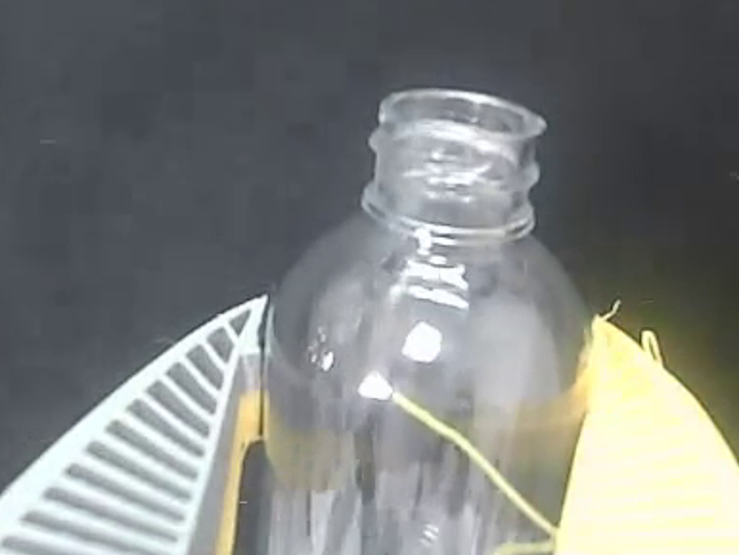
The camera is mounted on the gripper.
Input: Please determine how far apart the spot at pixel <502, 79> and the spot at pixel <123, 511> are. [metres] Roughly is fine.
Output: 0.12 m.
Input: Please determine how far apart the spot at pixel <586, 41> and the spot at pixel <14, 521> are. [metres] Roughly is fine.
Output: 0.14 m.
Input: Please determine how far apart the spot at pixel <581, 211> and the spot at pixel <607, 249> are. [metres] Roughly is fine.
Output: 0.01 m.
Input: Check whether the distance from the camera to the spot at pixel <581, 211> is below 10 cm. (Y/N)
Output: N.
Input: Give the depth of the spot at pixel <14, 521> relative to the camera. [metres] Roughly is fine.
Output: 0.09 m.
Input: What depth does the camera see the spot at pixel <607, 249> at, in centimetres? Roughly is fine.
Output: 18 cm.
